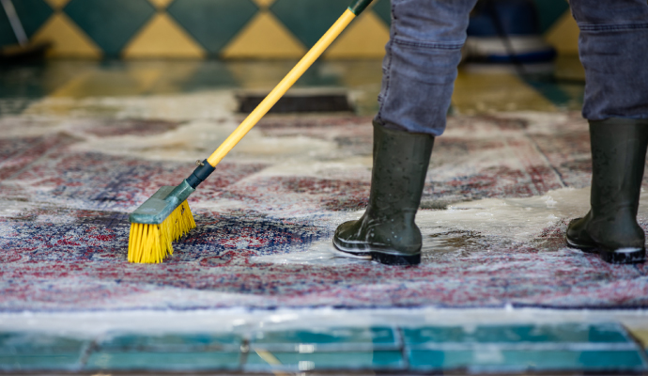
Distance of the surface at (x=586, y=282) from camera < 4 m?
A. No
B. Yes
B
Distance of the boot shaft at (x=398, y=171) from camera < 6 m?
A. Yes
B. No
A
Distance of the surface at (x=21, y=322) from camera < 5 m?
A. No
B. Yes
B
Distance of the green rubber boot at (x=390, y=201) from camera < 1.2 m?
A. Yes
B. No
B
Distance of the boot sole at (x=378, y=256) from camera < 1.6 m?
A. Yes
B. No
B
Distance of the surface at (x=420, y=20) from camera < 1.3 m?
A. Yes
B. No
B
